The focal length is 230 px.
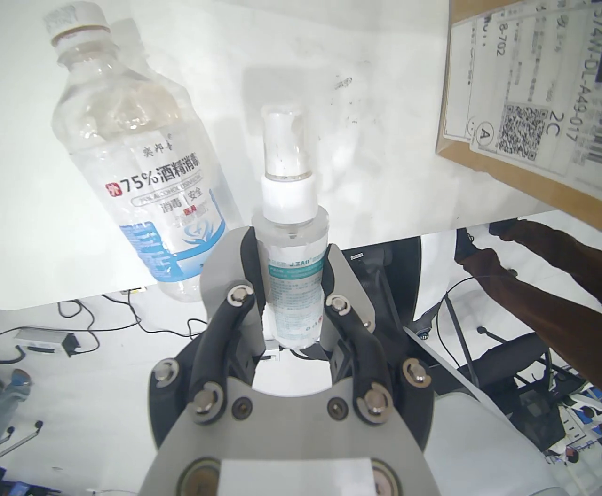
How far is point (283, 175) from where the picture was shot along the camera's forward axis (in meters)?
0.096

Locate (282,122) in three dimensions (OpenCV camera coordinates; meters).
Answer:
(-0.004, -0.049, 0.086)

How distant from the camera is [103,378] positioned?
1346 millimetres

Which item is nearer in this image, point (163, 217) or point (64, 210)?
point (163, 217)

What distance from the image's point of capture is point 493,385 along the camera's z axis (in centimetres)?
113.6

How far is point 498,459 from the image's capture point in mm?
285

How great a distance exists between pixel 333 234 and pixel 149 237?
0.161m

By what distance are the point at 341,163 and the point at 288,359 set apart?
4.762ft

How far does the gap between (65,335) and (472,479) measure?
1.574 m

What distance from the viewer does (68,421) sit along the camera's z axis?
1.477 m

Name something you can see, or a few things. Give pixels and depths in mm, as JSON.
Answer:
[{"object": "white sticker", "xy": [526, 85], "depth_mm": 105}, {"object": "bigger blue-labelled bottle", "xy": [145, 174], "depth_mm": 119}, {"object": "teal-labelled spray bottle", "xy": [287, 192], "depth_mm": 99}, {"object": "table", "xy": [376, 55], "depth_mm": 149}]

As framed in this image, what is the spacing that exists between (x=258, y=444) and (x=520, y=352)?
1537 mm

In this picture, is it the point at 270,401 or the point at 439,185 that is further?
the point at 439,185

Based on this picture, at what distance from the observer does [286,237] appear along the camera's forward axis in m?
0.109

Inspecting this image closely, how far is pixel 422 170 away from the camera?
20.4 centimetres

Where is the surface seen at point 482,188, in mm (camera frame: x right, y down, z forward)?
(197, -64, 223)

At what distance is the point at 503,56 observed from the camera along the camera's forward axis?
11.2 centimetres

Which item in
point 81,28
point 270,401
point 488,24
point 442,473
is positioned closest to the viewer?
point 270,401
